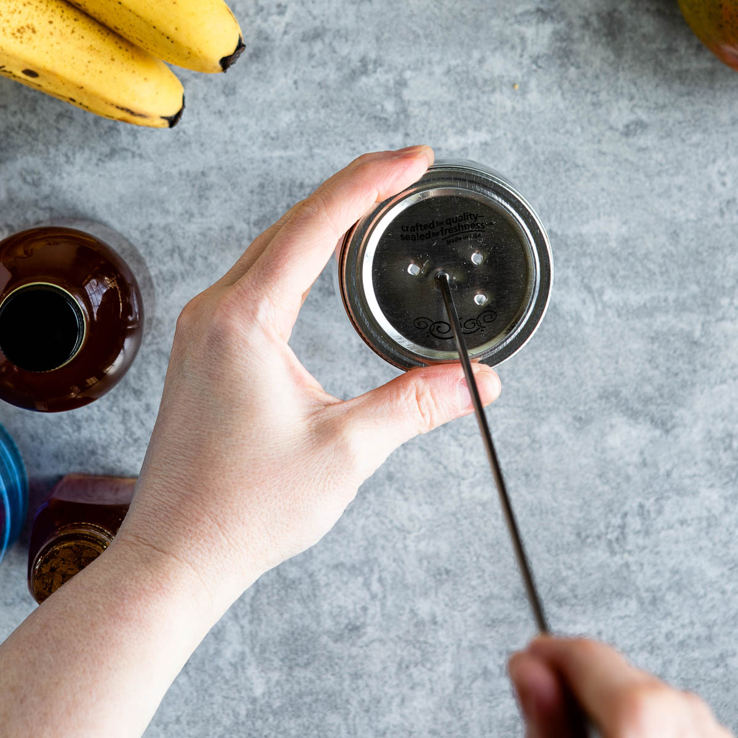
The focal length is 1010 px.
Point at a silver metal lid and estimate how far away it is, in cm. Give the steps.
Position in the image: (457, 247)
Edges: (346, 309), (542, 228)
Size in the image = √((542 − 346)² + (309 − 228)²) = 212 px
Actual size ≈ 7.5 cm
Depth = focal length × actual size ÷ size in the image = 1010 × 7.5 ÷ 212 = 35.7 cm
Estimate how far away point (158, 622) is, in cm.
31.8
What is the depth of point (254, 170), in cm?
41.9
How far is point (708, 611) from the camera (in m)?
0.444
